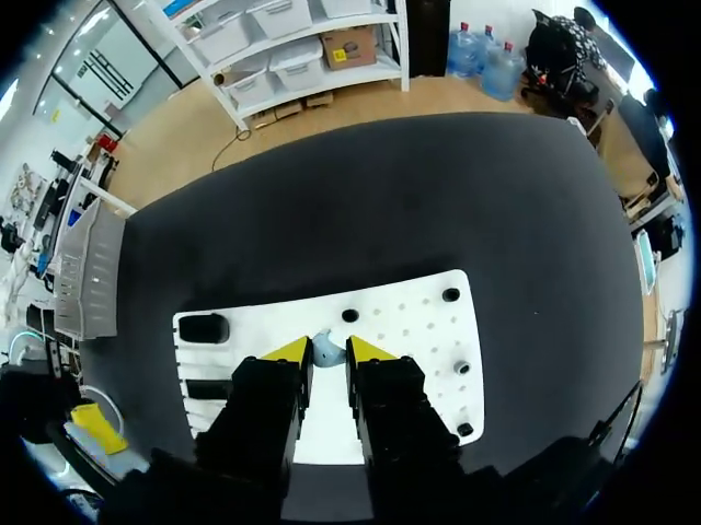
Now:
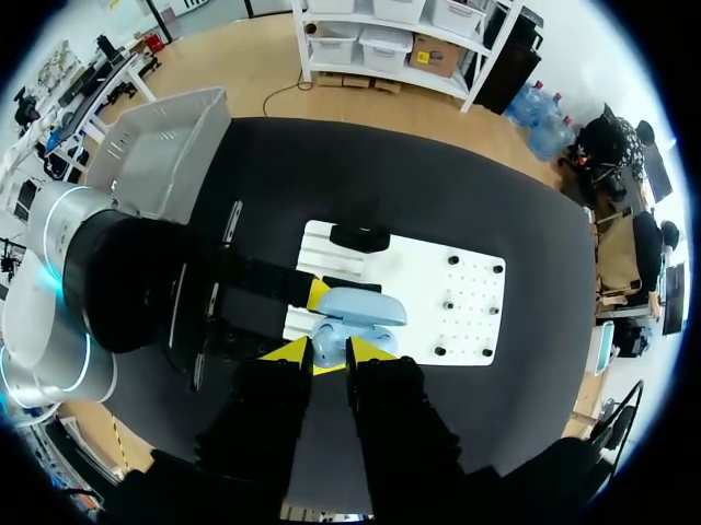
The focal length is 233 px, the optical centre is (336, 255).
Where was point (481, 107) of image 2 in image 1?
[421, 77]
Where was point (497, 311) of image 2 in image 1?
[467, 361]
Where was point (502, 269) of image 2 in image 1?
[460, 290]
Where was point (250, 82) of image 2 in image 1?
[196, 152]
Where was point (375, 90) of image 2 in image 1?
[310, 109]
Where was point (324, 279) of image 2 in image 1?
[186, 383]
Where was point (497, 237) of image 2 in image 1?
[439, 232]
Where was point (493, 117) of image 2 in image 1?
[438, 81]
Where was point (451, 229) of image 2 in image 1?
[344, 257]
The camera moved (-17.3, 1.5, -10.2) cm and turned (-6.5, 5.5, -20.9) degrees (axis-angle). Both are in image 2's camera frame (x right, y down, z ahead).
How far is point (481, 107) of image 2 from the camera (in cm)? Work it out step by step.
Match in image 1: (421, 77)
Lens distortion: too large to triangulate
Depth: about 126.1 cm
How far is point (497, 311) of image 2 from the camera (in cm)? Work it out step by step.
Match in image 1: (467, 361)
Lens distortion: too large to triangulate
Depth: about 26.0 cm
